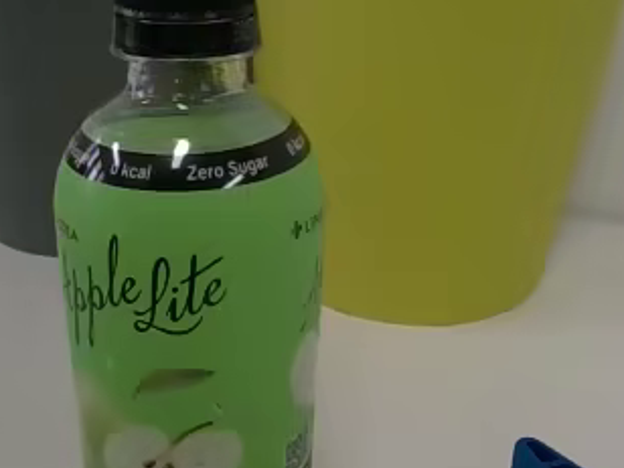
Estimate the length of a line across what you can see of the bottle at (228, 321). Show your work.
Actual span: about 5.9 cm
Edge pixels: (67, 321), (319, 321)
Apparent span = 319 - 67 = 252 px
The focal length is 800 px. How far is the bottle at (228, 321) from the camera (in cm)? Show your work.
Distance = focal length * actual span / apparent span = 800 * 5.9 / 252 = 18.7 cm
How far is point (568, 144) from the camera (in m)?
0.386
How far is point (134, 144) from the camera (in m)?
0.165
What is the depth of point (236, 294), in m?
0.168
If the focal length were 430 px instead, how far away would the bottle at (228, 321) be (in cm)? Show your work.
Distance = focal length * actual span / apparent span = 430 * 5.9 / 252 = 10.1 cm
